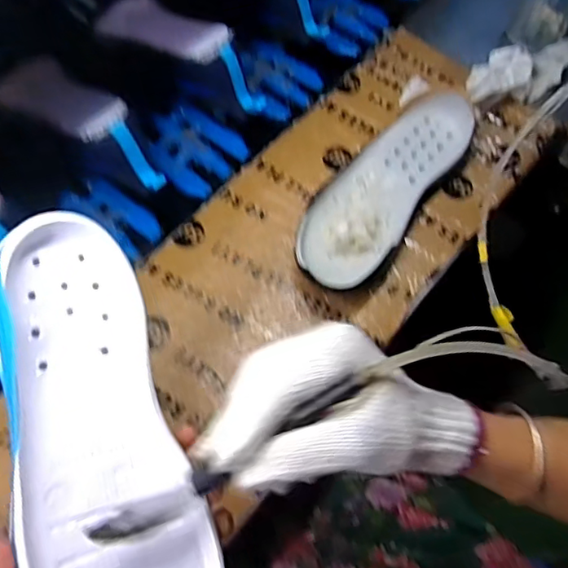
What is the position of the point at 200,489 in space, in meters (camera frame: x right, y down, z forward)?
(-0.043, 0.105, 0.309)

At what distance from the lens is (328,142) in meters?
0.63

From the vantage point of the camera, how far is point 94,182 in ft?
2.19

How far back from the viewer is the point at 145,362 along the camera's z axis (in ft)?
1.19

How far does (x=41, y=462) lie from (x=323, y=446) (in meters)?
0.16

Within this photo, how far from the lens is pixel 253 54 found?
73.4cm

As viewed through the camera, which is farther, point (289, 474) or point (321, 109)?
point (321, 109)

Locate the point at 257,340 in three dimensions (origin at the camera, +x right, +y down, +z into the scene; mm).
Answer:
(-24, 52, 552)

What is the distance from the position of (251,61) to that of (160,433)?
530 millimetres

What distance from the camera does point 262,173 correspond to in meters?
0.62

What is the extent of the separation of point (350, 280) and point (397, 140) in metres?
0.18

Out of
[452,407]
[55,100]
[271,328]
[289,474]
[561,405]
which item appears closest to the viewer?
[289,474]

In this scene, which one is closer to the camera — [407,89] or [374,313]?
[374,313]

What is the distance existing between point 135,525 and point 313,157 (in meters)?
0.43

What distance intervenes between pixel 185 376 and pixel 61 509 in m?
0.21

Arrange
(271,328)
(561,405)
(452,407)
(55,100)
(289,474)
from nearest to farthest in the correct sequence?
(289,474) < (452,407) < (271,328) < (55,100) < (561,405)

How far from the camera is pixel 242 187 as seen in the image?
0.61 metres

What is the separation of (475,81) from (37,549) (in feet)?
1.91

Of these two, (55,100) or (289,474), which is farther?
(55,100)

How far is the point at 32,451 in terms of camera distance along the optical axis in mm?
335

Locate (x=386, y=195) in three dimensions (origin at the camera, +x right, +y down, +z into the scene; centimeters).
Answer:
(10.7, -9.2, 58.2)

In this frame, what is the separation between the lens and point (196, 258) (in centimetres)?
58.3

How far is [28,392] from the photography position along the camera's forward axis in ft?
1.13
